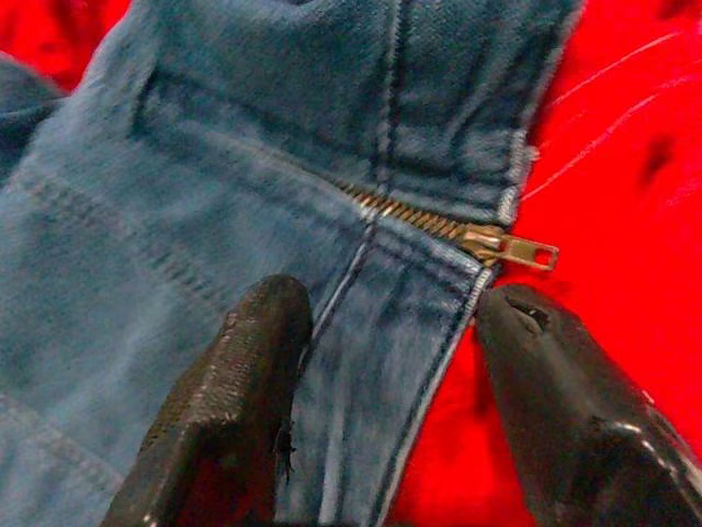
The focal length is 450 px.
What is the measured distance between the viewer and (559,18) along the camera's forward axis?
0.087m

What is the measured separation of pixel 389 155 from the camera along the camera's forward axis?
0.110 m

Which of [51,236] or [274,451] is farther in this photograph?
[51,236]

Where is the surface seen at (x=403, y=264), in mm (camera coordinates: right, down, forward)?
(11, 0, 111)

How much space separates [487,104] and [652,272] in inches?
1.95

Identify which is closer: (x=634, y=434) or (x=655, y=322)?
(x=634, y=434)

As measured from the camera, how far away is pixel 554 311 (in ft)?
0.257

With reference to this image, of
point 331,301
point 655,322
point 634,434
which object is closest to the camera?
point 634,434

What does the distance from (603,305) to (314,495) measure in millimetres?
78

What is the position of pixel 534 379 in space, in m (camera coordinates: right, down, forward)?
(0.029, 0.018, 0.072)

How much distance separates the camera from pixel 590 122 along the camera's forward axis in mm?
102

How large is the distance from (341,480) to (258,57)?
10.1cm

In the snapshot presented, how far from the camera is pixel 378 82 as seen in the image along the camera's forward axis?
0.101 metres

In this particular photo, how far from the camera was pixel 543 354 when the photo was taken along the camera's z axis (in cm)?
7.1

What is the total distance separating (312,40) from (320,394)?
0.082m

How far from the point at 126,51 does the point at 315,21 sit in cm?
5.9

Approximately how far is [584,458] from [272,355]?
0.047 m

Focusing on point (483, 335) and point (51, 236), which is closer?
point (483, 335)

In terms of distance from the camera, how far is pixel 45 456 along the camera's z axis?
0.126 metres

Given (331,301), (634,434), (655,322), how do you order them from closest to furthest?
(634,434) < (655,322) < (331,301)

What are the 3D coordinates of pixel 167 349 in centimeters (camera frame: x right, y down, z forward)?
(-5.1, 2.3, 12.0)

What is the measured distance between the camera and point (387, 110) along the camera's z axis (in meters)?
0.104

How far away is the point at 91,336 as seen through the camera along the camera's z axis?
0.413ft
